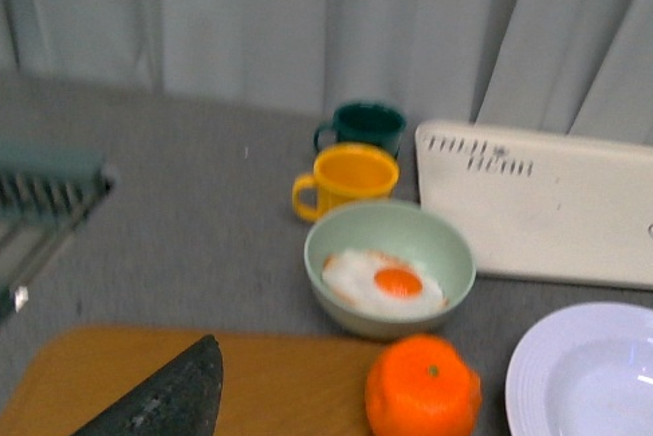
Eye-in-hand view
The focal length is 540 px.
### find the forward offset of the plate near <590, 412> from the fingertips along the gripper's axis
Along the gripper's pointing direction, the plate near <590, 412> lies ahead of the fingertips by 0.204 metres.

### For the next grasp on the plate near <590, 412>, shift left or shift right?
In the photo, the plate near <590, 412> is found to the right of the gripper.

